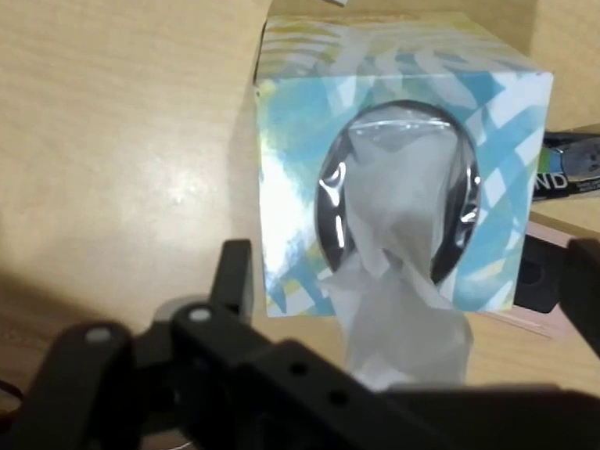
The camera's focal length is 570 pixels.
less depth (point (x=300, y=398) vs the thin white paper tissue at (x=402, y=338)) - point (x=300, y=398)
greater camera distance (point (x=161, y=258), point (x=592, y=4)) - point (x=161, y=258)
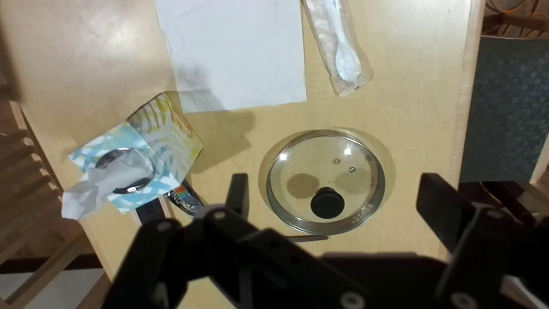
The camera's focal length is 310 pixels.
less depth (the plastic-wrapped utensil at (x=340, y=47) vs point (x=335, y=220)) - the plastic-wrapped utensil at (x=340, y=47)
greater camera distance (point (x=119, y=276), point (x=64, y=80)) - point (x=64, y=80)
